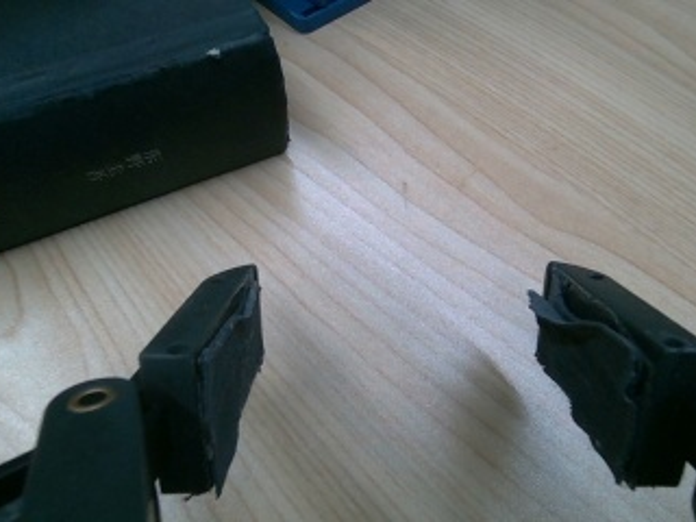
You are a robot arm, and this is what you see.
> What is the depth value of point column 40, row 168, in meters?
0.111
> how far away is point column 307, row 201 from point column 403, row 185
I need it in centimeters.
2.9
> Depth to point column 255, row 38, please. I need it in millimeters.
115
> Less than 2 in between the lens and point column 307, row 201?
no
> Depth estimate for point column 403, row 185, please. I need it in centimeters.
14.2
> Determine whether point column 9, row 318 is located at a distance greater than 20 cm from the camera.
no
